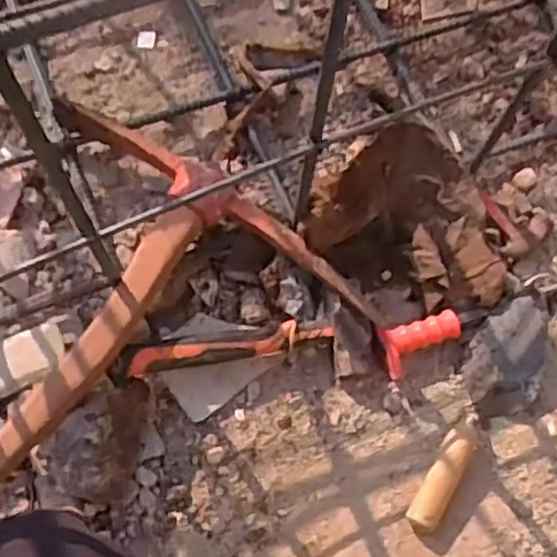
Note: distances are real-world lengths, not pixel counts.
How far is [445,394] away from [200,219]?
1.117 feet

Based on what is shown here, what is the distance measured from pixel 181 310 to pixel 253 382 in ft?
0.391

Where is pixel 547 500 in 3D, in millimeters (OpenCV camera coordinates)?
(282, 233, 744)

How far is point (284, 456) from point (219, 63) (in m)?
0.498

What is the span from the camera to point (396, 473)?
768 millimetres

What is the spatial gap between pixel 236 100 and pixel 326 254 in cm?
24.8

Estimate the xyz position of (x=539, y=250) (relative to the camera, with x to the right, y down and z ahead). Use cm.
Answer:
(31.4, -3.4, 85.1)

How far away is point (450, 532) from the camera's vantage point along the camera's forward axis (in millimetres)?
728

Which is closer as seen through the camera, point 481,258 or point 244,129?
point 481,258

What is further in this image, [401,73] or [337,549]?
[401,73]

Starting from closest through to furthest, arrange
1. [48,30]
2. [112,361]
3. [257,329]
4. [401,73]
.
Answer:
[48,30] < [112,361] < [257,329] < [401,73]

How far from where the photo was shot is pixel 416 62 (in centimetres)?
91.6

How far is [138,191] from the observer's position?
2.790ft

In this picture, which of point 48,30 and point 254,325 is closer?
point 48,30

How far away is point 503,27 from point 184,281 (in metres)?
0.537

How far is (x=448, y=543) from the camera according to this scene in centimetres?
72.8

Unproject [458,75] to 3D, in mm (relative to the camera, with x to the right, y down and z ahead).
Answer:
(234, -265, 913)

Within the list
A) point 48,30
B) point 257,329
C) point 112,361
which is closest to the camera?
point 48,30

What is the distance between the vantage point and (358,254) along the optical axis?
0.822 metres

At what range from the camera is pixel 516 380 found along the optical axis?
30.54 inches

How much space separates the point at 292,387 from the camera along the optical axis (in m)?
0.797

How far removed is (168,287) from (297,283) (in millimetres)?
149

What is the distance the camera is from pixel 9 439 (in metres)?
0.660
